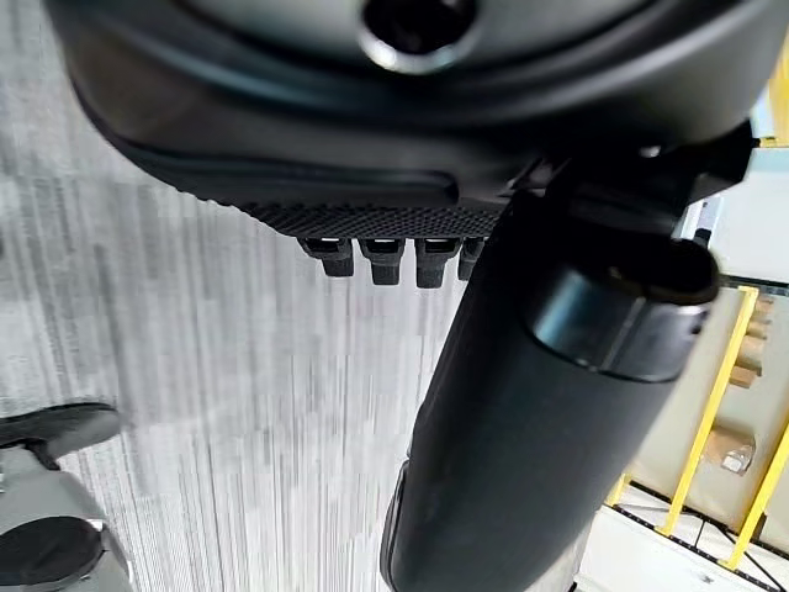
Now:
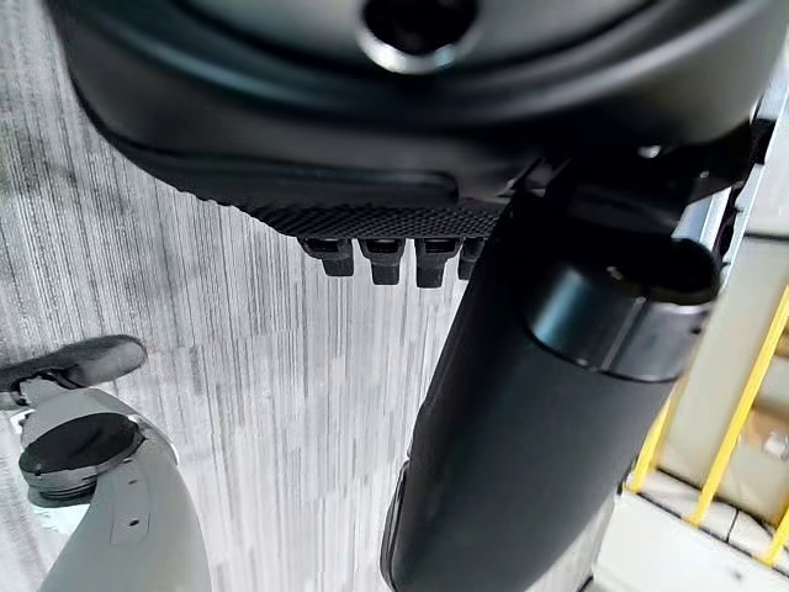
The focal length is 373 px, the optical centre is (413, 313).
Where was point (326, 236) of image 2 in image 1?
on the gripper
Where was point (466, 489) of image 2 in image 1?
on the gripper
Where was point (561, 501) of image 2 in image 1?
on the gripper
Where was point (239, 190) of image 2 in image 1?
on the gripper
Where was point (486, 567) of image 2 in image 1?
on the gripper
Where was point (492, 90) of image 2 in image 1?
on the gripper
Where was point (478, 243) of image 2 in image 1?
on the gripper
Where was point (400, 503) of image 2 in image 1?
on the gripper
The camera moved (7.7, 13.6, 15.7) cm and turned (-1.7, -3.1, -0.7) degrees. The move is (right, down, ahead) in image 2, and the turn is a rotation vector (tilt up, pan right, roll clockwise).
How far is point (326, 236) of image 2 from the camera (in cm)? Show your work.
Match in image 1: it moves with the camera, so can't triangulate
Depth by eye: about 10.3 cm
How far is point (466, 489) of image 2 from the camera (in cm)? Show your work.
Match in image 1: it moves with the camera, so can't triangulate
Depth by eye: about 6.3 cm
